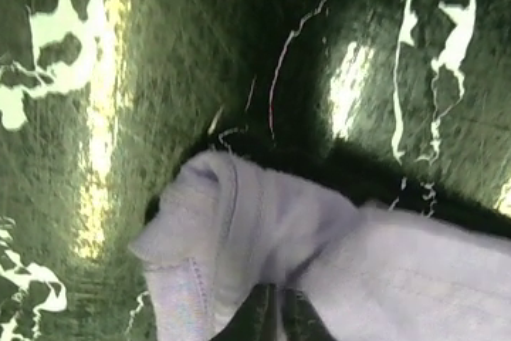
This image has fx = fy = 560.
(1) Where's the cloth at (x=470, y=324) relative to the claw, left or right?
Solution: Right
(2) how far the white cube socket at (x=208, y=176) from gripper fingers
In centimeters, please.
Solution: No white cube socket in view, so I can't say.
